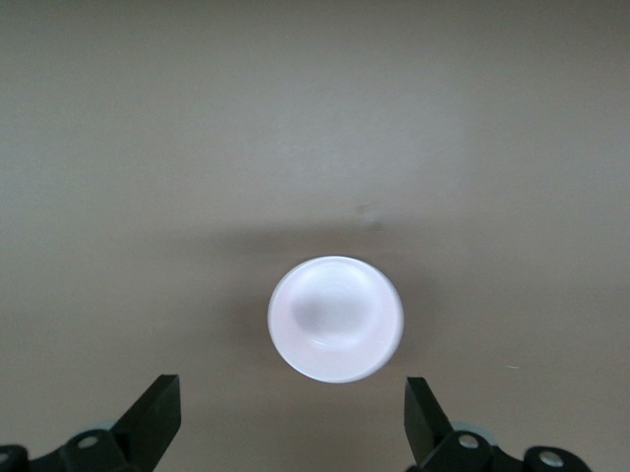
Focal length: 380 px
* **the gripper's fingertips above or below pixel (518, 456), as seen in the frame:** above
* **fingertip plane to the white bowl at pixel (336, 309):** 8.9 inches
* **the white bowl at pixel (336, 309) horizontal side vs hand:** right
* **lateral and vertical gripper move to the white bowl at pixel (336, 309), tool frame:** 1.1 inches right / 1.1 inches down
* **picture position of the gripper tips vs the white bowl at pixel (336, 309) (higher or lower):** lower
